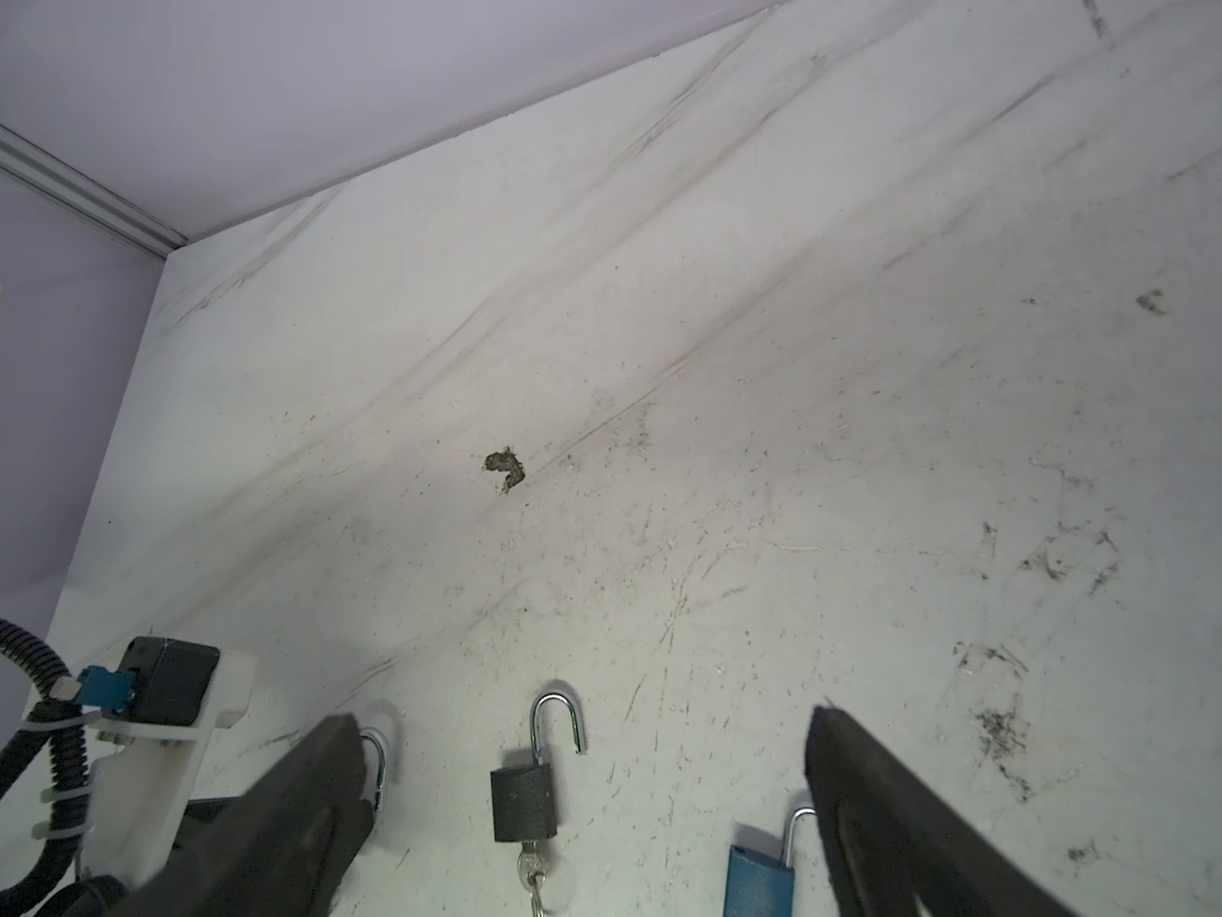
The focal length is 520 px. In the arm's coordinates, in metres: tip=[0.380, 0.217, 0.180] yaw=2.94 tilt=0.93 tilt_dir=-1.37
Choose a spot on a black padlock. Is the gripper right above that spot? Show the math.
Black padlock: at (522, 794)
Going straight down, the gripper lands at: (741, 687)
Gap right in the picture ~ -0.105 m
Gap up in the picture ~ -0.046 m
Picture right, in the arm's axes = (cos(yaw), sin(yaw)) = (cos(2.94), sin(2.94)) = (-0.980, 0.200)
Picture up, in the arm's axes = (-sin(yaw), cos(yaw)) = (-0.200, -0.980)
Move = gap right * picture right + gap up * picture up = -0.105 * (-0.980, 0.200) + (-0.046) * (-0.200, -0.980) = (0.112, 0.024) m
New position = tip + move = (0.380, 0.217) + (0.112, 0.024) = (0.492, 0.241) m
Distance to move = sqrt(0.112**2 + 0.024**2) = 0.115 m
Lined up (within 0.02 m)? 0.115 >= 0.02, so no
